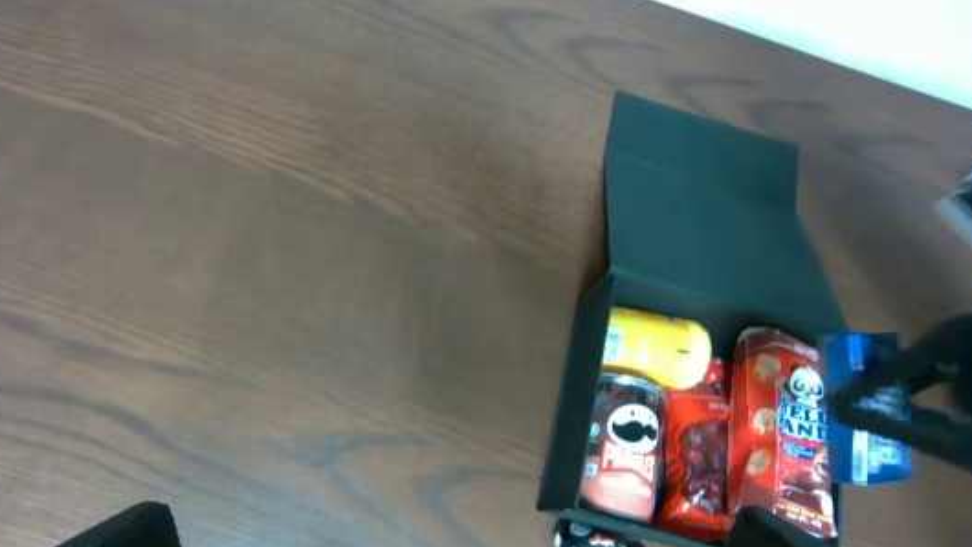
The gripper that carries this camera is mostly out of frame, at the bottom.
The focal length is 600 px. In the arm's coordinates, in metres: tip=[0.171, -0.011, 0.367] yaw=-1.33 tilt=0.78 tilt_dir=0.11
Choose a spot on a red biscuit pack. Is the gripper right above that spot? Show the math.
Red biscuit pack: pixel (778, 456)
Going straight down, the gripper lands at: (373, 520)
Error right in the picture ~ 0.278 m
Error up in the picture ~ 0.047 m
Picture right, in the arm's axes = (cos(yaw), sin(yaw)) = (cos(-1.33), sin(-1.33)) = (0.238, -0.971)
Picture up, in the arm's axes = (-sin(yaw), cos(yaw)) = (0.971, 0.238)
Move = error right * picture right + error up * picture up = 0.278 * (0.238, -0.971) + 0.047 * (0.971, 0.238) = (0.112, -0.259) m
Target = tip + move = (0.171, -0.011) + (0.112, -0.259) = (0.283, -0.270) m
Length of the move = sqrt(0.112**2 + (-0.259)**2) = 0.282 m
Lined up (within 0.02 m)? 0.282 >= 0.02, so no
